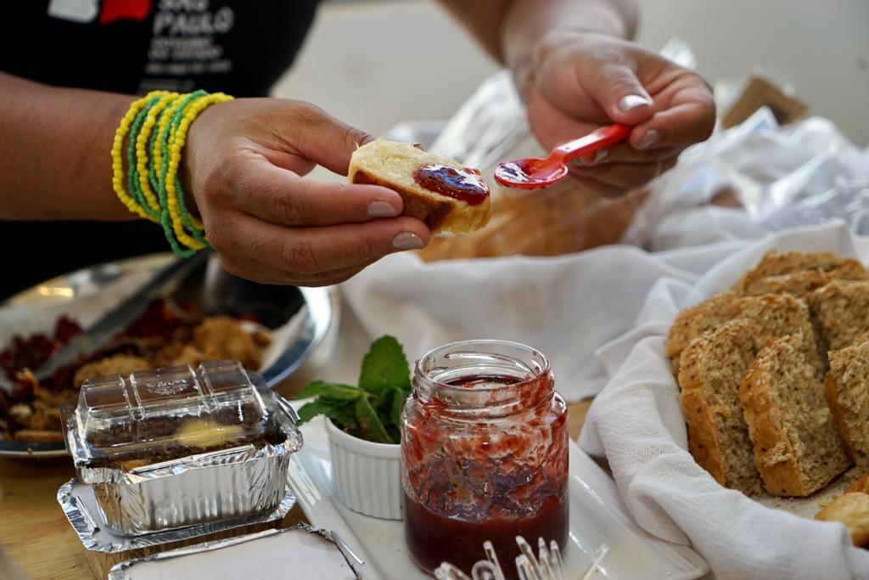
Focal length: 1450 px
whats closer to the camera the spot at 47,36 or the aluminum foil container near 187,473
Answer in a sentence. Answer: Measured from the camera, the closer of the spot at 47,36 and the aluminum foil container near 187,473 is the aluminum foil container near 187,473.
What distance separates the bread slice with crust near 725,379 from the aluminum foil container near 187,473? Answer in a sentence. Answer: A straight line from the bread slice with crust near 725,379 to the aluminum foil container near 187,473 would be 27.2 cm long.
Determine whether the clear plastic lid or the spot at 464,288 is closer to the camera. Answer in a sentence. Answer: Of the two, the clear plastic lid and the spot at 464,288, the one nearest the camera is the clear plastic lid.
Quick one: depth of the bread slice with crust near 725,379? Answer in a sentence. Answer: The bread slice with crust near 725,379 appears at a camera distance of 73.3 cm.
How far away from the viewer does the spot at 862,292 sit? Answer in a sentence. Answer: From where the picture was taken, the spot at 862,292 is about 76.0 cm away.
is the spot at 67,204 further away than 40 cm from cam
Write 1 for yes and 0 for no. Answer: 1
